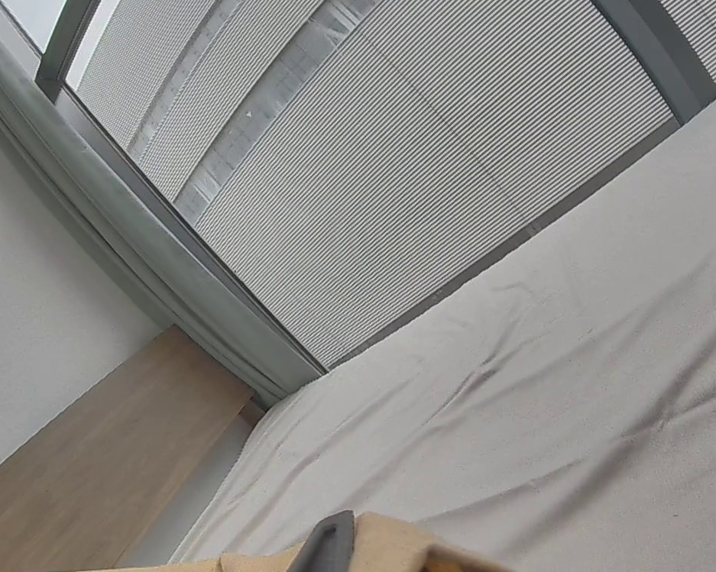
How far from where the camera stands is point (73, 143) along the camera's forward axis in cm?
114.9

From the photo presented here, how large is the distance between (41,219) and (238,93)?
89.8 centimetres

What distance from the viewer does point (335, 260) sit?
1226 millimetres

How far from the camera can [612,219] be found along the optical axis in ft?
2.098

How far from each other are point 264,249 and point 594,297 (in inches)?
40.42

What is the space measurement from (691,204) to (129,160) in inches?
64.84

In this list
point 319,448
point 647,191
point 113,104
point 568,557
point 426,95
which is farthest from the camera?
point 113,104

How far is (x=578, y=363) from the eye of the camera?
42.2 centimetres

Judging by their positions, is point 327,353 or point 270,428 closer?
point 270,428

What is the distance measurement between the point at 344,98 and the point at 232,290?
700 millimetres

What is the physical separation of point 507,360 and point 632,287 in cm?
20.1

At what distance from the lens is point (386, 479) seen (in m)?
0.514

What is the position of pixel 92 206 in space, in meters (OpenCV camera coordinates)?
(-0.910, -0.284, 1.199)

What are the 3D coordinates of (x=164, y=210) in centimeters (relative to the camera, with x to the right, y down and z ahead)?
(-68.7, -27.6, 131.9)

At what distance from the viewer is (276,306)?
4.423 feet

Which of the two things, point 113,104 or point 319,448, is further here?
point 113,104

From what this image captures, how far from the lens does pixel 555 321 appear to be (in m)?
0.534

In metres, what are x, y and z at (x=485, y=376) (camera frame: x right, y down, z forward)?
(0.188, 0.132, 0.557)

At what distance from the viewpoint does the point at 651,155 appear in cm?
71.4

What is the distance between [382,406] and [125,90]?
4.564ft

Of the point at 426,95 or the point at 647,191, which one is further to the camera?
the point at 426,95

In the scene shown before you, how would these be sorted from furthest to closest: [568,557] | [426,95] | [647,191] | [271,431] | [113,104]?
1. [113,104]
2. [271,431]
3. [426,95]
4. [647,191]
5. [568,557]

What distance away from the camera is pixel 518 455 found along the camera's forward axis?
37.5 cm
